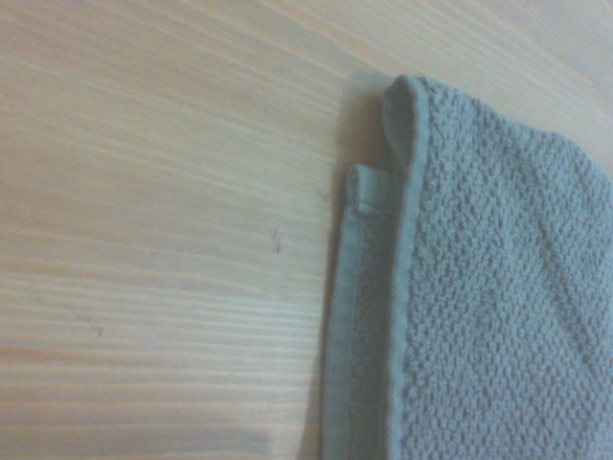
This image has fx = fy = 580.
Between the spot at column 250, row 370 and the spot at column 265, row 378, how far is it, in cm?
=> roughly 0.6cm
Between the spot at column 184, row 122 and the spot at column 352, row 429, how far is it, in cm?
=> roughly 10.5cm
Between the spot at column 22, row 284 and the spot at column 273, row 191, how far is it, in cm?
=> roughly 7.4cm
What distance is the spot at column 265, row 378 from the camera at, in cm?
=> roughly 16.7cm
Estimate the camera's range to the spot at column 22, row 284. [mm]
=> roughly 129mm
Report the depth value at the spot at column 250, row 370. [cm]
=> roughly 16.4cm
